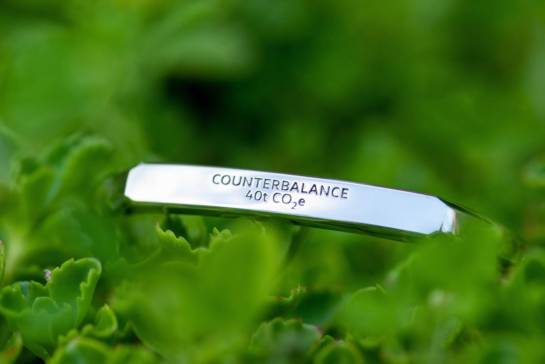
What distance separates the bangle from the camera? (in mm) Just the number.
120

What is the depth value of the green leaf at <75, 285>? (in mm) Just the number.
104

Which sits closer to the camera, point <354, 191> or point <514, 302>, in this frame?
point <514, 302>

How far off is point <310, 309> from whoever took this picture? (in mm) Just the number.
116

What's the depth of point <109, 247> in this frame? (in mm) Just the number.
115

